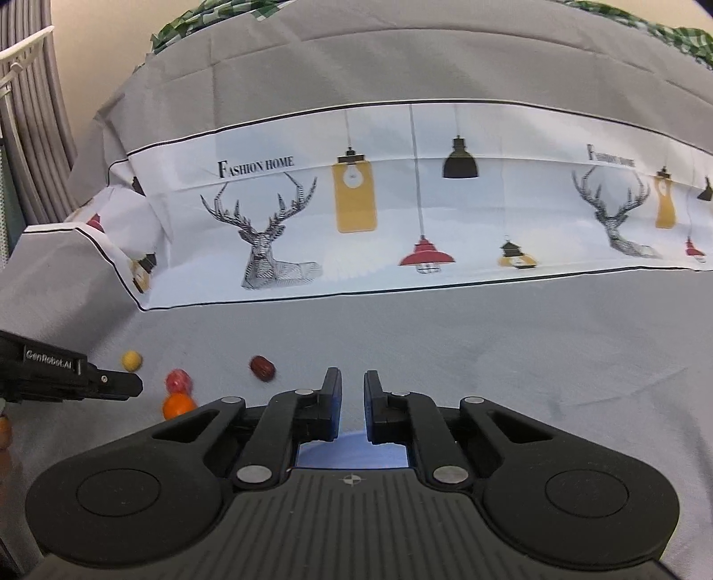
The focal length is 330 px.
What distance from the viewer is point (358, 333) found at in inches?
14.81

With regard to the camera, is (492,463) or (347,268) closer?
(492,463)

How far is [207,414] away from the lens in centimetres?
8.1

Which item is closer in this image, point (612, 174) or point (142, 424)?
point (142, 424)

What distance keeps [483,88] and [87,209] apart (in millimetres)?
675

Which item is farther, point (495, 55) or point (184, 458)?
point (495, 55)

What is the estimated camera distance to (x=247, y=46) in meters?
0.400

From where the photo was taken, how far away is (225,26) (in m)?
0.382

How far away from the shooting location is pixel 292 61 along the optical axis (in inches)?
16.17

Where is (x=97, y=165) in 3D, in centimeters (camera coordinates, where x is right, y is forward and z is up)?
(-53.3, 49.6, 27.7)

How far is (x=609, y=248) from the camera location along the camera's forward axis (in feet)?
1.428

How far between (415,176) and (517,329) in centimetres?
26.9

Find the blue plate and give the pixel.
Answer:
(352, 451)

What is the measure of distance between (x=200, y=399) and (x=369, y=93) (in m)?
0.466

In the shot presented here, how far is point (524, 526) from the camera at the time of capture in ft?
0.125

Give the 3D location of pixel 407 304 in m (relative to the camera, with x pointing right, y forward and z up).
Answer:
(0.066, 0.403, -0.007)

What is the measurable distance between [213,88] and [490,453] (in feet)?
1.931

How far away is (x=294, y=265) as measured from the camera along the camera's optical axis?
0.493 meters
